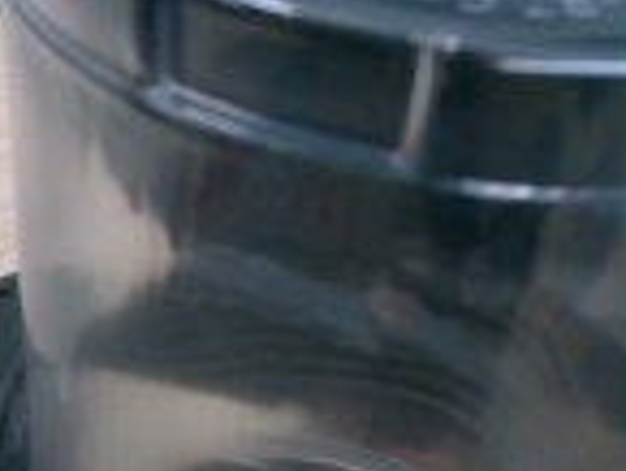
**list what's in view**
clear container, dark ridged lid or rim

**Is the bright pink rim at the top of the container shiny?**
It's shiny, but dark, not bright pink.

**Depth of the point seen at (425, 321) from the viewer in m? Answer in a sentence.**
The z-distance from the camera to the point seen at (425, 321) is 0.057 m.

**What is the distance between point (356, 84) and point (97, 416), measured point to point in m? Answer in a sentence.**
The straight-line distance between point (356, 84) and point (97, 416) is 0.032 m.

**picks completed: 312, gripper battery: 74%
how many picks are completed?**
312 picks

**How far apart, point to point, are the point seen at (425, 321) and point (287, 149) in m? Answer in a sentence.**
The point seen at (425, 321) and point (287, 149) sit about 0.014 m from each other.

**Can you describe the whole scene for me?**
It's a blurry close-up of a rounded, see-through container with a dark, glossy band around the top. The side shows reflections and curved lines, with pale patches on the left and lower part. A bit of light background shows at the left edge.

**Give the 3D distance separating point (559, 226) and point (572, 460). Answer in m. Answer in a sentence.**
A string stretched from point (559, 226) to point (572, 460) would measure 0.018 m.

